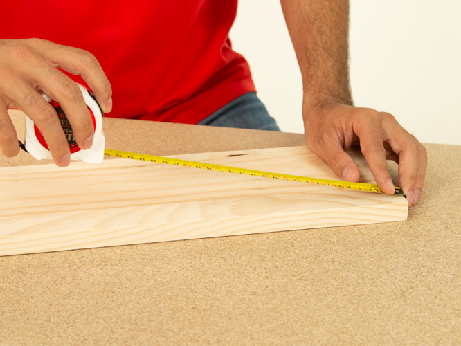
Query: For this image, is the camera closer to point column 178, row 285 or not, when compared with point column 333, row 83?
Result: yes
Query: What distance separates the yellow ruler located at column 245, row 171 from the camera? Reply in plain English.
Result: That's 87.9cm.
Query: In terms of distance to the camera, which is greater: point column 160, row 216 or point column 155, row 82? Reply in plain English.
Result: It's point column 155, row 82.
